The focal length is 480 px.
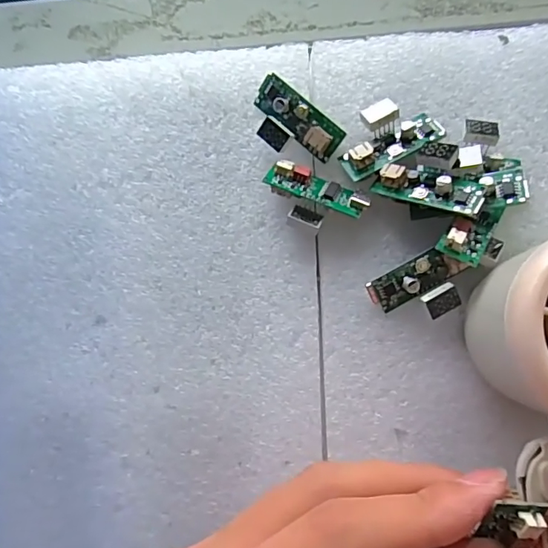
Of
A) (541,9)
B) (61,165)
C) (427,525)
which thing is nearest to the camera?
(427,525)

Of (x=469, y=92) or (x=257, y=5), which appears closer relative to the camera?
(x=469, y=92)

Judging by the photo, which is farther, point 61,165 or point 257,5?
point 257,5

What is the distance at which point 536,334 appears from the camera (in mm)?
123

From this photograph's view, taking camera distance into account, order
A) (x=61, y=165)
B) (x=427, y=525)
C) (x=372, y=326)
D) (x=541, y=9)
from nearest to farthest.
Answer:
(x=427, y=525)
(x=372, y=326)
(x=61, y=165)
(x=541, y=9)

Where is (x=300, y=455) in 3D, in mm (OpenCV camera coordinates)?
(10, 65, 173)

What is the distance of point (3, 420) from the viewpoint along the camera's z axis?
0.188 metres

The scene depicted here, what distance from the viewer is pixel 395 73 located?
7.39 inches

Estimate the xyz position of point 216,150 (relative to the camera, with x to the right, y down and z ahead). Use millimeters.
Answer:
(-23, -50, 193)

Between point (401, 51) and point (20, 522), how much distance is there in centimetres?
23.3

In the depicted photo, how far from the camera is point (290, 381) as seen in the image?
6.98 inches

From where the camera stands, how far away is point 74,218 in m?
0.197

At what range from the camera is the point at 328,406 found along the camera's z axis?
0.575 ft

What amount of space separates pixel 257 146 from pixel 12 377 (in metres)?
0.133

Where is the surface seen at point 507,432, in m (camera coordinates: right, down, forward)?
(0.082, 0.056, 0.169)

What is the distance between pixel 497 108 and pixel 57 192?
17.8 cm

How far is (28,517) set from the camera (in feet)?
0.598

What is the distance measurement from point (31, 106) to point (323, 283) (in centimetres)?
14.4

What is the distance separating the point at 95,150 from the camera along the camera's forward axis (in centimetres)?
19.8

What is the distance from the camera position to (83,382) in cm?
18.6

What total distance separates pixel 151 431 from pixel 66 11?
213 mm

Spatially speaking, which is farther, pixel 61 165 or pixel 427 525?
pixel 61 165

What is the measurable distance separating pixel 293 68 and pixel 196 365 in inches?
4.82
